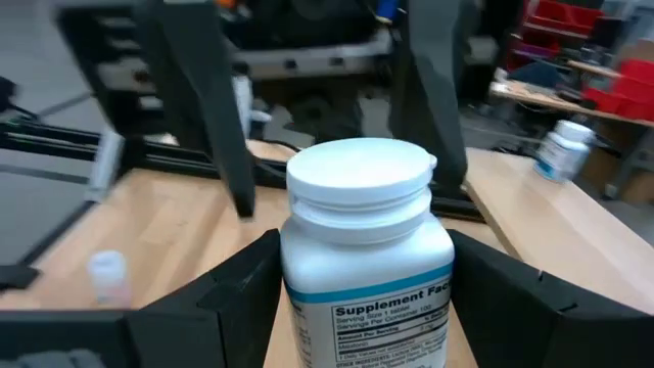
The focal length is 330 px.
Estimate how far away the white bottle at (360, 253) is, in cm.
8.7
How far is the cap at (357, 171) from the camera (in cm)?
8.4
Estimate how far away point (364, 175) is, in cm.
8.1
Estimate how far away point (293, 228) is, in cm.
9.0
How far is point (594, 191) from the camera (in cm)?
293.8
